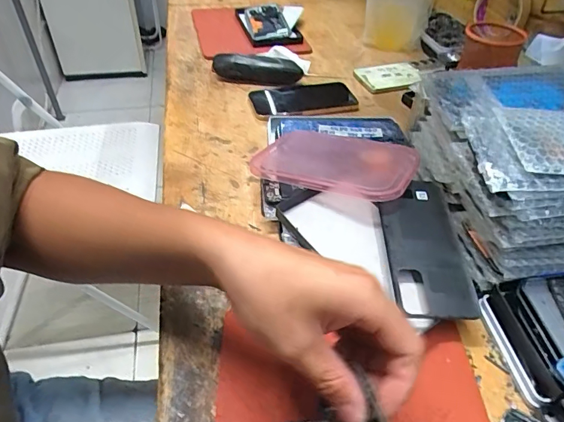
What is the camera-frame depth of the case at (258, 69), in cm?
69.3
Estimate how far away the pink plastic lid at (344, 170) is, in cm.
48.4
